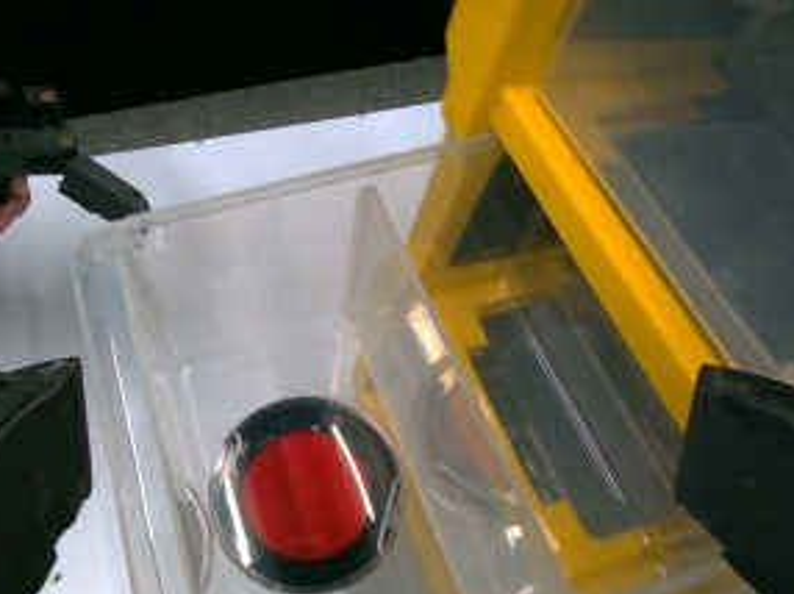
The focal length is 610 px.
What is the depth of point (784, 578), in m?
0.07
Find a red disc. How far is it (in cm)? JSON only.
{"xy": [306, 506], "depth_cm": 18.7}
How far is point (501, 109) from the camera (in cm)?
15.4
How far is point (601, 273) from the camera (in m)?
0.13
